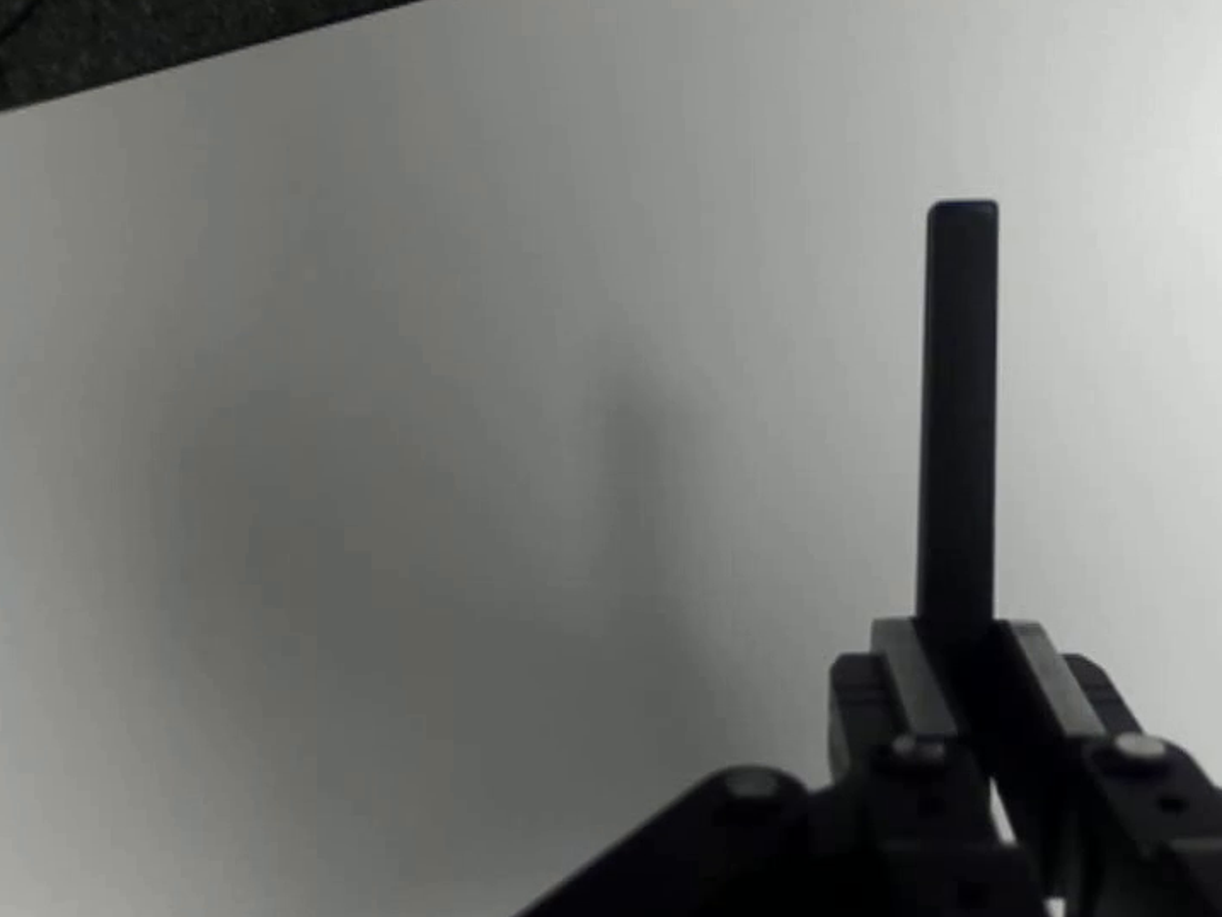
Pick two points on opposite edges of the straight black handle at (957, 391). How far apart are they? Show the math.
Real size ≈ 6.1 cm
Edges: (954, 648), (960, 200)
Size in the image = sqrt((960 - 954)^2 + (648 - 200)^2) = 448 px
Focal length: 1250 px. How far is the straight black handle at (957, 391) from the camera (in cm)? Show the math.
Depth = focal length * real size / size in the image = 1250 * 6.1 / 448 = 17.0 cm
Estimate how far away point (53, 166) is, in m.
0.316
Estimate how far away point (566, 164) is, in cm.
29.7
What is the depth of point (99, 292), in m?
0.322
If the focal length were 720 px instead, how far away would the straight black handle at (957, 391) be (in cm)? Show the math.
Depth = focal length * real size / size in the image = 720 * 6.1 / 448 = 9.8 cm
